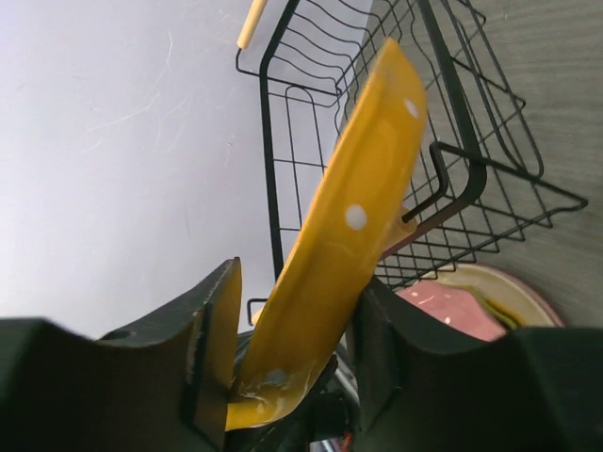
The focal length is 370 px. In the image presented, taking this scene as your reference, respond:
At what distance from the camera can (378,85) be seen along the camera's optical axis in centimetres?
10.8

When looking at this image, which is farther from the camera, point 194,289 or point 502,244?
point 502,244

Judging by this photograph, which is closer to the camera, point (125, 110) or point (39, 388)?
point (39, 388)

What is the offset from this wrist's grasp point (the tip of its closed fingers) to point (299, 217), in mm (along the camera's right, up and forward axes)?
(-5, 35, 612)

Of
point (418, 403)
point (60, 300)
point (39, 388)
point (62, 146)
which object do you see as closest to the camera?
point (39, 388)

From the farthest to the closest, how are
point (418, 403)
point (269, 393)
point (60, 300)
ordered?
1. point (60, 300)
2. point (269, 393)
3. point (418, 403)

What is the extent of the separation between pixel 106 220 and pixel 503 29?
0.621 m

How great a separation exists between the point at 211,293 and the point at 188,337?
0.030 metres

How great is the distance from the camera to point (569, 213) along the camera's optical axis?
313mm

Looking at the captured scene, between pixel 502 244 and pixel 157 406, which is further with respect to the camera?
pixel 502 244

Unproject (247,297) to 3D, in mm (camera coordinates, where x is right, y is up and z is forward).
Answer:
(-118, -152, 784)

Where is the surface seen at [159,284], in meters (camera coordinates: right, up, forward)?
(-0.269, -0.112, 0.692)

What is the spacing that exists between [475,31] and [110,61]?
1.643ft

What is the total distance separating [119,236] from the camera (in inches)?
24.92

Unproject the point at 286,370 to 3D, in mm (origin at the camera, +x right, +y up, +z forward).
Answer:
(-5, -43, 109)

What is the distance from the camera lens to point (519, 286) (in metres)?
0.325

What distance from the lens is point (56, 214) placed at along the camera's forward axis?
1.907ft

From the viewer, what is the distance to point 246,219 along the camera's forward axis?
721 millimetres

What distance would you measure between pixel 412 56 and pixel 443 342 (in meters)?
0.513

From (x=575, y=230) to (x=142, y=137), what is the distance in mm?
588

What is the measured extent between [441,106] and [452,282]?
0.709 feet

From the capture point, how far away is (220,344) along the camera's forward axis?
0.099 metres

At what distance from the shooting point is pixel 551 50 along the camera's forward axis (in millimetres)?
340

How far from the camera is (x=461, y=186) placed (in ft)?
1.347

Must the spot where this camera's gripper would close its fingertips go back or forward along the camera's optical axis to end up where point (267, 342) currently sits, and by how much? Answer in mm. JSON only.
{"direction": "back", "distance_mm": 43}

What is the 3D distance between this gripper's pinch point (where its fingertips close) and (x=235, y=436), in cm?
9.1

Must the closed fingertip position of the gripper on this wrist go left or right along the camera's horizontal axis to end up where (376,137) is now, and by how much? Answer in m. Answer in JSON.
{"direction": "right", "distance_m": 0.024}
